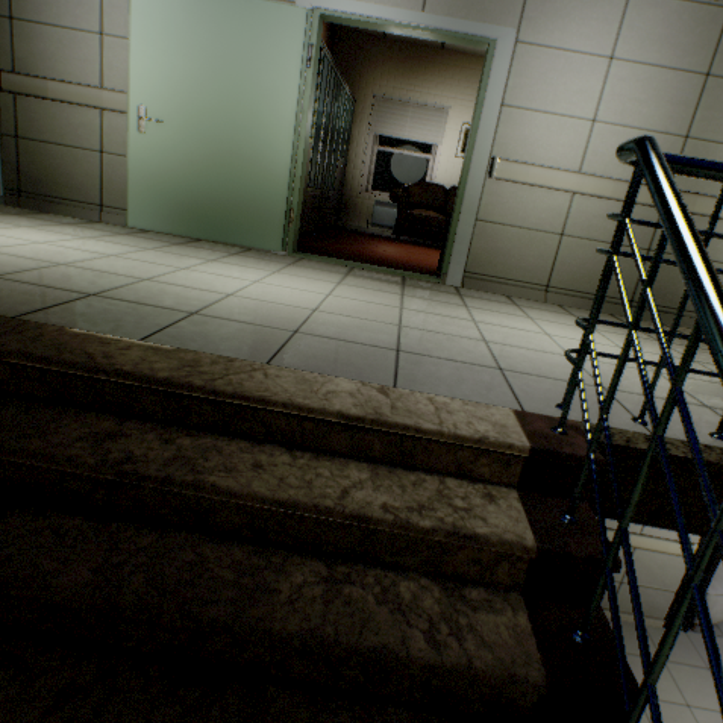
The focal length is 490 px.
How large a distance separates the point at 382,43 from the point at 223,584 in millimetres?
9467

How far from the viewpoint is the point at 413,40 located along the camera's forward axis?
8.11 meters

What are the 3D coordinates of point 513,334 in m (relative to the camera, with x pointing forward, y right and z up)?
(3.07, 0.97, 0.17)

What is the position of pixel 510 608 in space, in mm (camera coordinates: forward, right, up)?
(1362, 420, -695)

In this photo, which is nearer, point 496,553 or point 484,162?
point 496,553

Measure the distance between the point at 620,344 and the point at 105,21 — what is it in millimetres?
5029

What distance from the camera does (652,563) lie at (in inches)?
213

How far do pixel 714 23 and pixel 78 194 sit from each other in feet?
19.1

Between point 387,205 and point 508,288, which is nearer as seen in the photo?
point 508,288

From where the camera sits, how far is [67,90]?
174 inches

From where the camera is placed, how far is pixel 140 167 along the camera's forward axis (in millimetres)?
4409

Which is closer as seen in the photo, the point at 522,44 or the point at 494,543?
the point at 494,543

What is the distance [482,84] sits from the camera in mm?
4121

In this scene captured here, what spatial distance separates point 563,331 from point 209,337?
249 centimetres

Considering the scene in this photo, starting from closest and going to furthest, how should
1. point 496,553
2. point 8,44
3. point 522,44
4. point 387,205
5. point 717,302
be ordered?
point 717,302 < point 496,553 < point 522,44 < point 8,44 < point 387,205

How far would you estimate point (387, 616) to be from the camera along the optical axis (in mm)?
1277

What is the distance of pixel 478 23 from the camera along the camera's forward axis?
156 inches

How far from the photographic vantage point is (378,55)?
849 centimetres

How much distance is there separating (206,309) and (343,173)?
696 cm

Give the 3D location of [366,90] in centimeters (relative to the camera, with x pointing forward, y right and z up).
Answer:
(868, 9, 490)

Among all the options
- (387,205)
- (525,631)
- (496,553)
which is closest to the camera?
(525,631)

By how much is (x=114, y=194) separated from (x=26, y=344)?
11.9 feet

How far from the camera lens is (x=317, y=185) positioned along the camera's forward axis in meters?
6.60
